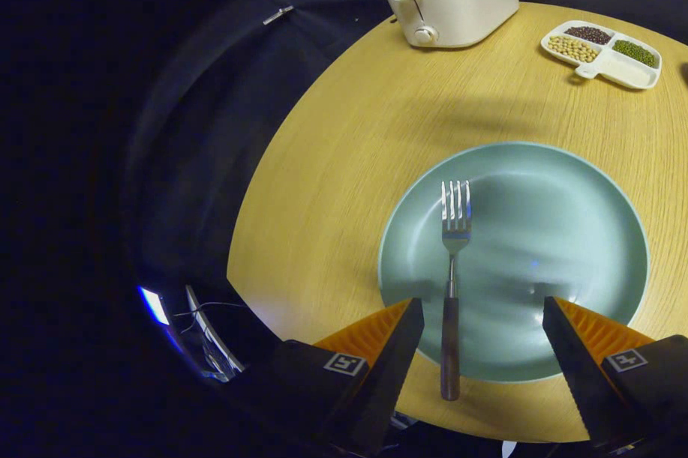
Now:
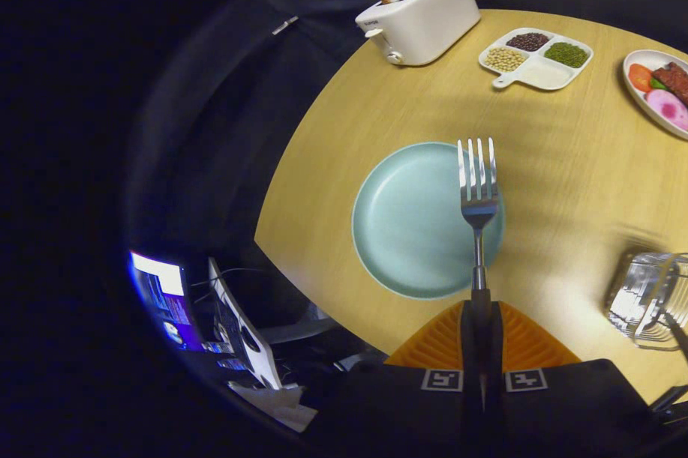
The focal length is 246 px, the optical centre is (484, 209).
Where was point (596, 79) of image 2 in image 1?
[671, 82]
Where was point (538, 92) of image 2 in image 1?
[623, 90]
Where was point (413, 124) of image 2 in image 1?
[463, 117]
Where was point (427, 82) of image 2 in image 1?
[471, 67]
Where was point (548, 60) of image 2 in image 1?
[623, 56]
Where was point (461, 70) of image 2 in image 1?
[516, 57]
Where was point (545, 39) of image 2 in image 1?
[605, 34]
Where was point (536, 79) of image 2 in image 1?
[619, 75]
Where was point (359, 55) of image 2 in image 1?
[361, 45]
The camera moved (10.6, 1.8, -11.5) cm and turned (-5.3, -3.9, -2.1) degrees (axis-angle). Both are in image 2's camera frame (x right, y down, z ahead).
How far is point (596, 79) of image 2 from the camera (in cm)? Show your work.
In image 1: (671, 82)
Lens distortion: too large to triangulate
Depth by eye ≈ 30.3 cm
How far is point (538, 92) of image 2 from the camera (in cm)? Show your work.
In image 1: (623, 90)
Lens distortion: too large to triangulate
Depth by eye ≈ 31.4 cm
